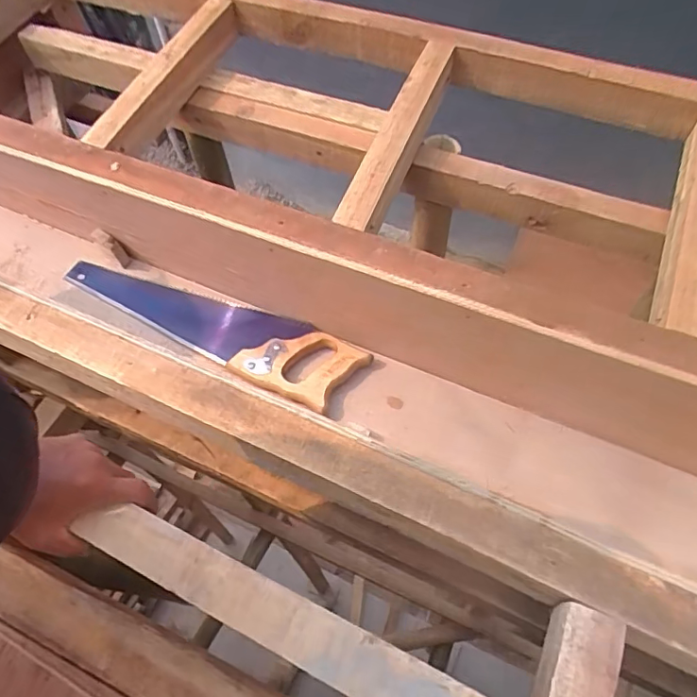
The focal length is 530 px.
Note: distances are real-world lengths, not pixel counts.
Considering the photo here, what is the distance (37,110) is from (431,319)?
0.94 m

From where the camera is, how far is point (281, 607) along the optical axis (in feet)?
1.38

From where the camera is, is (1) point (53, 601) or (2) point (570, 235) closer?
(1) point (53, 601)

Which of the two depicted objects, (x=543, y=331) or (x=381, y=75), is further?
(x=381, y=75)

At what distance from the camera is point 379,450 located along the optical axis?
0.55 m

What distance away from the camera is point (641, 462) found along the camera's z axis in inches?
28.07

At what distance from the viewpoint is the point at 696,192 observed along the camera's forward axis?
29.21 inches

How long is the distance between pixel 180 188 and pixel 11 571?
506 mm

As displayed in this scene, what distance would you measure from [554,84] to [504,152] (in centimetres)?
44.3

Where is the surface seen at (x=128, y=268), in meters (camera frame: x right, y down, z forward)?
(-0.381, -0.139, 0.917)

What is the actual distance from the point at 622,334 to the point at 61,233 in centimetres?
92.6

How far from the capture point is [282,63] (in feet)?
3.34

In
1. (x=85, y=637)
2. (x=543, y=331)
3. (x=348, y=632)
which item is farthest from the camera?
(x=543, y=331)

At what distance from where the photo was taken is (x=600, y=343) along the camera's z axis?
610 mm

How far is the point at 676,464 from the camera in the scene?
701 millimetres

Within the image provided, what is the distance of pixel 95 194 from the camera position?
2.602 feet

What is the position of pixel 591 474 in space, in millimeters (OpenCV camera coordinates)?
(326, 169, 708)

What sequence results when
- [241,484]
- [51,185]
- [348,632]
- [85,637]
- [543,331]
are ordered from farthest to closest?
[51,185]
[241,484]
[543,331]
[85,637]
[348,632]

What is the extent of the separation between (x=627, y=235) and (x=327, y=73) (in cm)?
60.8

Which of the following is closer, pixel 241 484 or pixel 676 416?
pixel 676 416

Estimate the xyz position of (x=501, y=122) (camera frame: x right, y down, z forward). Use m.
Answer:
(0.352, -0.518, 1.211)

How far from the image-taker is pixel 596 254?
2.814 ft

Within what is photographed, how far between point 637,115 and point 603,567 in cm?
74.3
